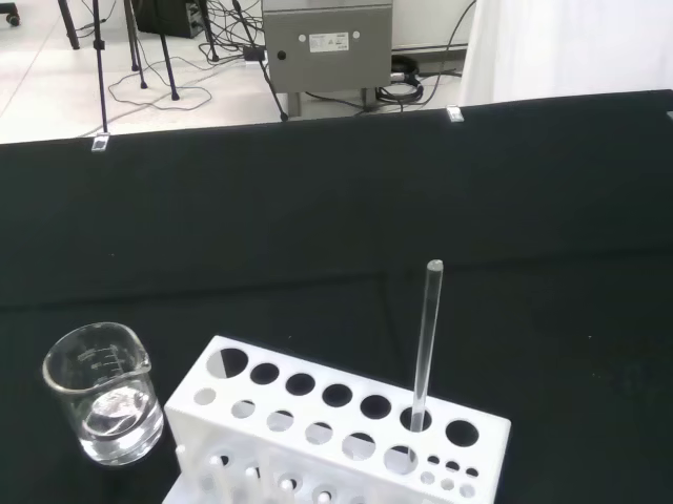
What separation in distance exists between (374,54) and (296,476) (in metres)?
2.01

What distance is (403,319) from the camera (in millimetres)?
624

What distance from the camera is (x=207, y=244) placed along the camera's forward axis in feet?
2.37

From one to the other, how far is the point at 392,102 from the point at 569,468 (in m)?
2.17

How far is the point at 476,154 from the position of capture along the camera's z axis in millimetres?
848

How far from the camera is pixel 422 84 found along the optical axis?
2.61 meters

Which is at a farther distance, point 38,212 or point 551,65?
point 551,65

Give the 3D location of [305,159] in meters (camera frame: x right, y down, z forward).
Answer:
(-0.045, -0.125, 0.852)

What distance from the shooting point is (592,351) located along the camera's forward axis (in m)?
0.59

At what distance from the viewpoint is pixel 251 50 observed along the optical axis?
107.93 inches

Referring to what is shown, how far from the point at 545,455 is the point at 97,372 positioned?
363mm

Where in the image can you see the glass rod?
(424,348)

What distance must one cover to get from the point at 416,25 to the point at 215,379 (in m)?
2.32

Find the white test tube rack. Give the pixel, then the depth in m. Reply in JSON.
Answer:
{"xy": [347, 441], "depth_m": 0.457}

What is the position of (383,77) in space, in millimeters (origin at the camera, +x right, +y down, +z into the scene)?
(159, -644, 2351)

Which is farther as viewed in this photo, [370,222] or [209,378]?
[370,222]

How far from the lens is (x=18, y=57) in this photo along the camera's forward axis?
9.585ft

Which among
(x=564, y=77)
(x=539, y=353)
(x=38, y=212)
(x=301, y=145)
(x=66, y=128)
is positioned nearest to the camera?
(x=539, y=353)

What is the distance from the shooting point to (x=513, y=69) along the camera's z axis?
4.732ft
